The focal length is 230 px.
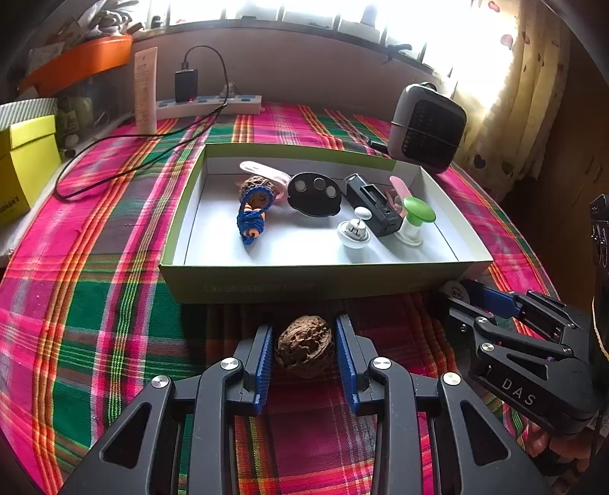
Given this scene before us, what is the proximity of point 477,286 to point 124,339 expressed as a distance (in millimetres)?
250

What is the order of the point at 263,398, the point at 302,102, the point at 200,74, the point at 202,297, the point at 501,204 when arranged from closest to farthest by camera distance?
1. the point at 263,398
2. the point at 202,297
3. the point at 200,74
4. the point at 302,102
5. the point at 501,204

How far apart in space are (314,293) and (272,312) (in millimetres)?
27

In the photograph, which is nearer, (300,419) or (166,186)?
(300,419)

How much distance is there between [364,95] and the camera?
20.05 inches

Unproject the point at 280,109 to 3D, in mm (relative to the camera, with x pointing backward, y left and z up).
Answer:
(-415, 49, 309)

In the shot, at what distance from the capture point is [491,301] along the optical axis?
5.49 inches

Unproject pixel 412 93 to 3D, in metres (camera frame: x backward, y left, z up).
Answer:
(-0.242, -0.151, 0.232)

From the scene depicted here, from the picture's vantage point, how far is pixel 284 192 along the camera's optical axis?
188 mm

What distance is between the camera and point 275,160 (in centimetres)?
21.4

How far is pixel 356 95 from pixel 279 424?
0.68 m

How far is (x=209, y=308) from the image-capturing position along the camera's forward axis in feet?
0.42

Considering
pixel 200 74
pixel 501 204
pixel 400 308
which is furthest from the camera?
pixel 501 204

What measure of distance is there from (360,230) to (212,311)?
0.11m

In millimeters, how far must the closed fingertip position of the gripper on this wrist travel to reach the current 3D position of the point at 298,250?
55

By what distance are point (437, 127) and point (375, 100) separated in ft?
1.17

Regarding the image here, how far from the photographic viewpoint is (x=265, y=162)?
0.701ft

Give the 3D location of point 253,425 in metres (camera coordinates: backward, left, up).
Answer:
(-0.092, 0.025, -0.081)

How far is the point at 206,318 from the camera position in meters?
0.12

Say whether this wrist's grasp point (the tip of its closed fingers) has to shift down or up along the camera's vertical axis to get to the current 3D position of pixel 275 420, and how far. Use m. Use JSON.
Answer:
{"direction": "down", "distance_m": 0.045}

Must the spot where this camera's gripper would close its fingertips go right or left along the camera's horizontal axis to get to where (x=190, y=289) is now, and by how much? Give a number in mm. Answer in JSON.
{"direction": "left", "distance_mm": 61}

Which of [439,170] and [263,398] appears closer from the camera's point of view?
[263,398]

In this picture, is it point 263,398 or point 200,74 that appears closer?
point 263,398

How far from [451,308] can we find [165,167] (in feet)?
0.98

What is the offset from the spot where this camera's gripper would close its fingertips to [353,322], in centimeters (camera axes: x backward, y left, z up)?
(-0.9, -3.0, -0.4)

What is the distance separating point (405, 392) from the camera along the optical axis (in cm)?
6.2

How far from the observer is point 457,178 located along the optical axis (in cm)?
37.0
